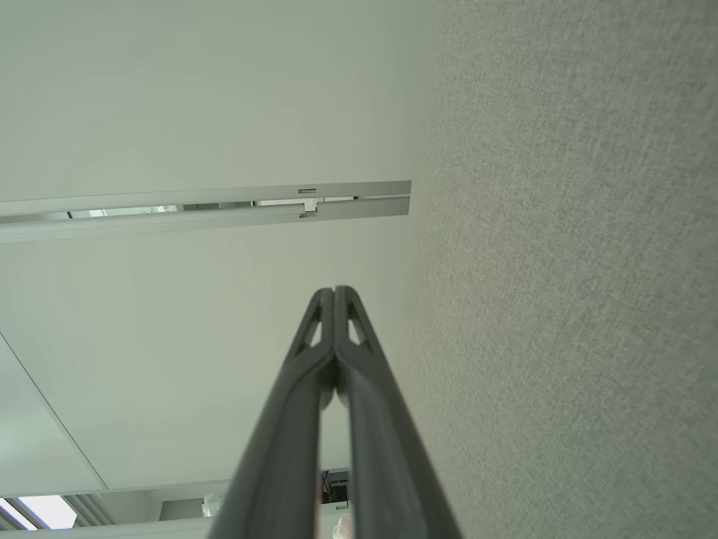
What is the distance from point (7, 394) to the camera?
34.79 inches

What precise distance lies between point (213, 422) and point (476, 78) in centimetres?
114.8

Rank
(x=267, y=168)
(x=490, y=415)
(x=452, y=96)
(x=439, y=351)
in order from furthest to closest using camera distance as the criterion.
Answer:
(x=267, y=168), (x=439, y=351), (x=452, y=96), (x=490, y=415)

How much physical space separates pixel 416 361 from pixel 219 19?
60.7 centimetres

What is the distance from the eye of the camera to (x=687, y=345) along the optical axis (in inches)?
5.42

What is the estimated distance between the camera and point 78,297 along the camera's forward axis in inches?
31.12

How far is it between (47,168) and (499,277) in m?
0.823

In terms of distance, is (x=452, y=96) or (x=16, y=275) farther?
(x=16, y=275)

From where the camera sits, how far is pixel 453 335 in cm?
31.7

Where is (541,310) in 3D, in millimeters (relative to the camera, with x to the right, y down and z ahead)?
(98, 22, 209)

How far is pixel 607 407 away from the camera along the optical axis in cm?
17.2

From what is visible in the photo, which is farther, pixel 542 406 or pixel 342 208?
pixel 342 208

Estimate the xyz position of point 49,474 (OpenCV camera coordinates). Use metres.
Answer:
(-1.011, 0.675, 1.087)

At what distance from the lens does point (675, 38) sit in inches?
5.12

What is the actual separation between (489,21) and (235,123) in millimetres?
533

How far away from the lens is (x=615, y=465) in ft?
0.558

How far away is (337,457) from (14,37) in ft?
4.422

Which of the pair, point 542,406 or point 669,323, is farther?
point 542,406

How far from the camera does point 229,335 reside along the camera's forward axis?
0.919m

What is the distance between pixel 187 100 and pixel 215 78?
2.61 inches

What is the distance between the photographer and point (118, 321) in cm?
84.4

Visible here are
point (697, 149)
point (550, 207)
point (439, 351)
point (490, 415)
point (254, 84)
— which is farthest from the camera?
point (254, 84)

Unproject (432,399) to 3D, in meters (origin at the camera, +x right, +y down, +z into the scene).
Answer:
(0.073, 0.130, 0.378)
